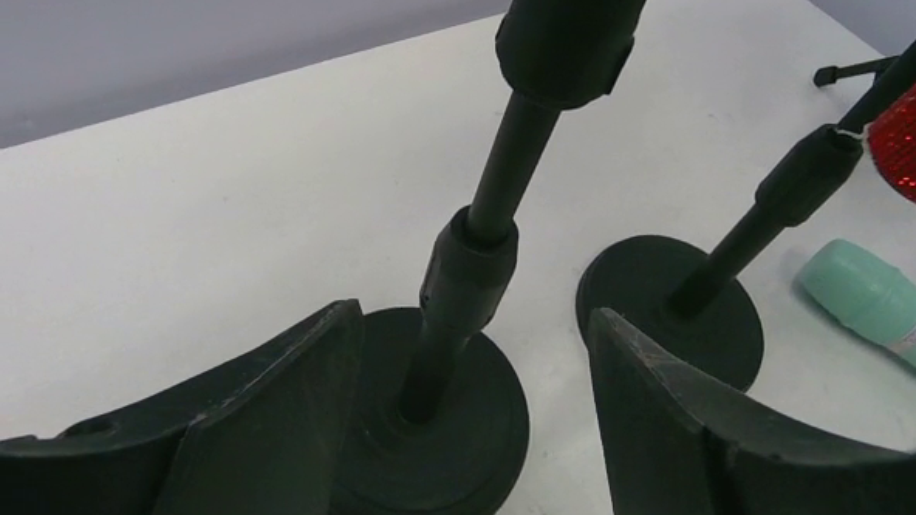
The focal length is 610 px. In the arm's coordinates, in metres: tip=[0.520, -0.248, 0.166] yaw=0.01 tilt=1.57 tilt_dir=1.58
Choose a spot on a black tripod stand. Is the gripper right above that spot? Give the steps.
Black tripod stand: at (435, 449)
Spot straight below the gripper: (408, 486)
Gap right in the image ≈ 0.010 m
Gap up in the image ≈ 0.016 m
Image right, in the arm's axes = (cos(yaw), sin(yaw)) = (cos(0.01), sin(0.01)) = (1.000, 0.010)
Image up, in the arm's axes = (-sin(yaw), cos(yaw)) = (-0.010, 1.000)
Move = gap right × image right + gap up × image up = 0.010 × (1.000, 0.010) + 0.016 × (-0.010, 1.000) = (0.010, 0.016) m
Goal = tip + move = (0.520, -0.248) + (0.010, 0.016) = (0.530, -0.232) m
Distance to move = √(0.010² + 0.016²) = 0.019 m
Lined up (within 0.02 m)? 0.019 < 0.02, so yes
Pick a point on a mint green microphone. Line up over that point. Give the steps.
Mint green microphone: at (864, 291)
Spot straight below the gripper: (408, 486)
Gap right in the image ≈ 0.254 m
Gap up in the image ≈ 0.127 m
Image right, in the arm's axes = (cos(yaw), sin(yaw)) = (cos(0.01), sin(0.01)) = (1.000, 0.010)
Image up, in the arm's axes = (-sin(yaw), cos(yaw)) = (-0.010, 1.000)
Move = gap right × image right + gap up × image up = 0.254 × (1.000, 0.010) + 0.127 × (-0.010, 1.000) = (0.253, 0.130) m
Goal = tip + move = (0.520, -0.248) + (0.253, 0.130) = (0.773, -0.118) m
Distance to move = √(0.253² + 0.130²) = 0.284 m
Lined up before moving (within 0.02 m)? 0.284 ≥ 0.02, so no
